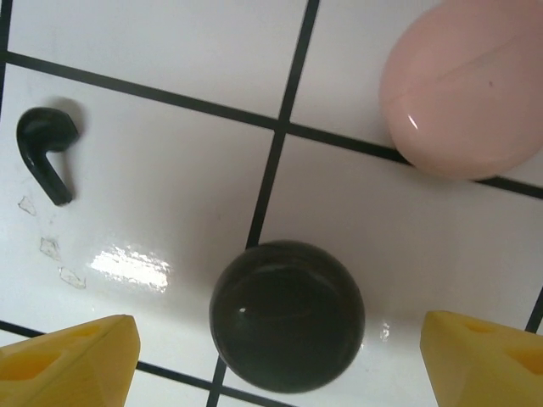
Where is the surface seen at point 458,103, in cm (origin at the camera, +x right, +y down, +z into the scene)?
(4.9, -2.7, 8.7)

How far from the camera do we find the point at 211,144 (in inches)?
4.44

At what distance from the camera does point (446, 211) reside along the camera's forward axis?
11.0cm

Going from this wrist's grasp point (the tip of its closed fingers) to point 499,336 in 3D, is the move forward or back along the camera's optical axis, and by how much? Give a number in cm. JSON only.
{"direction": "back", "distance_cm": 2.0}

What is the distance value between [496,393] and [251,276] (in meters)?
0.063

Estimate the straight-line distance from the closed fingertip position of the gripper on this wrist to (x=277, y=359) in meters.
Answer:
0.015

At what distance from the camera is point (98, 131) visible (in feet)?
0.378

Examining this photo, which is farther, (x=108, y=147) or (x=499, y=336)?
(x=108, y=147)

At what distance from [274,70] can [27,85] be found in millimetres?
86

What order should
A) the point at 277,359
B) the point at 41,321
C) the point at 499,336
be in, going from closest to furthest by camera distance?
1. the point at 499,336
2. the point at 277,359
3. the point at 41,321

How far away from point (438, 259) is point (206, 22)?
0.357 ft

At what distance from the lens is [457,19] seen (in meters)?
0.085

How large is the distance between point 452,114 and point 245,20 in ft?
0.224

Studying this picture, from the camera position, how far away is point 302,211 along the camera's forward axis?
0.114 metres

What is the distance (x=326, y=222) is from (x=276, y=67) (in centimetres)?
5.3

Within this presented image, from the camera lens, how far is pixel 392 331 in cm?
11.8

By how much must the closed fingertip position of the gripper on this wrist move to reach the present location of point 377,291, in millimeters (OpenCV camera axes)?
(35, -5, 23)

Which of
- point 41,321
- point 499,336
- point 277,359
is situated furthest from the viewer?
point 41,321

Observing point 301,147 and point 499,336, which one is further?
point 301,147

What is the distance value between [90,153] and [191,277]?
0.185ft

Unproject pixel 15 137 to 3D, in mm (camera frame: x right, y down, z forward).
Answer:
(-91, -25, 118)

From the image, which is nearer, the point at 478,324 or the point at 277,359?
the point at 478,324

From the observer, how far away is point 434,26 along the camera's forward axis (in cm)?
8.6

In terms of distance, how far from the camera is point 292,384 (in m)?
0.104

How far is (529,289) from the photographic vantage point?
11.1cm

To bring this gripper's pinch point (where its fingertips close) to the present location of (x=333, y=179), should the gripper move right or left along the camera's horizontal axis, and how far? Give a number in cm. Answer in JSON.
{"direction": "right", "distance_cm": 1.8}

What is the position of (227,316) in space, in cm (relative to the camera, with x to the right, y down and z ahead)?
(-1.3, 3.4, 10.3)
